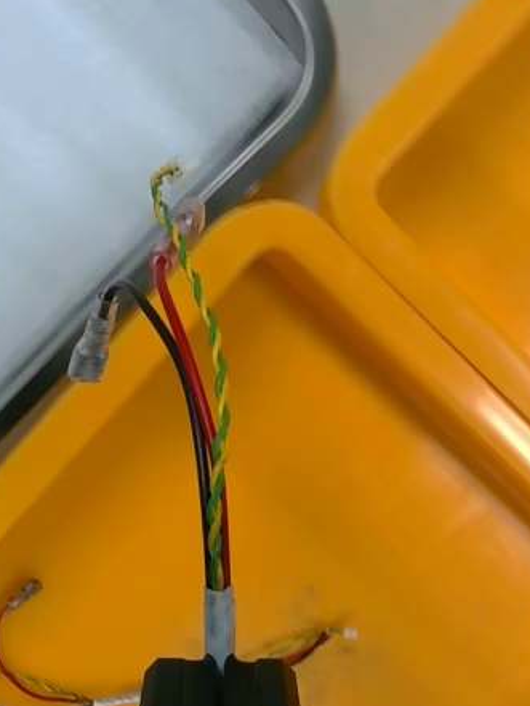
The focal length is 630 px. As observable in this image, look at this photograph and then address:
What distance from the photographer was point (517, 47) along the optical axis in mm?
264

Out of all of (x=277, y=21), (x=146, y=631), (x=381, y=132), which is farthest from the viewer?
(x=146, y=631)

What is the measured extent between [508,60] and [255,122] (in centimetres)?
10.8

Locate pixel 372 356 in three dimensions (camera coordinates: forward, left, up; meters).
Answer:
(0.260, -0.043, -0.001)

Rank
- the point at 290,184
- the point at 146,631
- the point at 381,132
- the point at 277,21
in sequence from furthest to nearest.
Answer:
1. the point at 146,631
2. the point at 290,184
3. the point at 277,21
4. the point at 381,132

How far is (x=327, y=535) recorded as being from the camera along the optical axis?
0.967 feet

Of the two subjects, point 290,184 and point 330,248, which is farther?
point 290,184

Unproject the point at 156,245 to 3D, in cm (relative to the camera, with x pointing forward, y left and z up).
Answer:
(24.8, 4.3, 4.2)

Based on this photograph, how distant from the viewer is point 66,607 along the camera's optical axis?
0.952 feet

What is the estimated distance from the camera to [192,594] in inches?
11.57

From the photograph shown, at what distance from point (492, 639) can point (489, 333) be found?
17.9 centimetres

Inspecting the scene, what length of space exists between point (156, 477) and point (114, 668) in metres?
0.101

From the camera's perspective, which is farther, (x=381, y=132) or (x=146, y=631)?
(x=146, y=631)

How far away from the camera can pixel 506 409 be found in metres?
0.223

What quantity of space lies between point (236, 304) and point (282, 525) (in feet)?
0.343

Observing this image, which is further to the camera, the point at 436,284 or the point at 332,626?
the point at 332,626

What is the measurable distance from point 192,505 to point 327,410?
0.075 meters

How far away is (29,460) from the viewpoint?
21.2 cm

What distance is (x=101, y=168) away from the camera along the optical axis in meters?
0.254

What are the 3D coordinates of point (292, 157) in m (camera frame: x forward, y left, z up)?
(0.265, -0.011, 0.081)

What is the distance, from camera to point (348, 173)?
0.204m

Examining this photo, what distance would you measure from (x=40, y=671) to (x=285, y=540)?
0.136m

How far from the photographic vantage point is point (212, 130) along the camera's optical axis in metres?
0.254
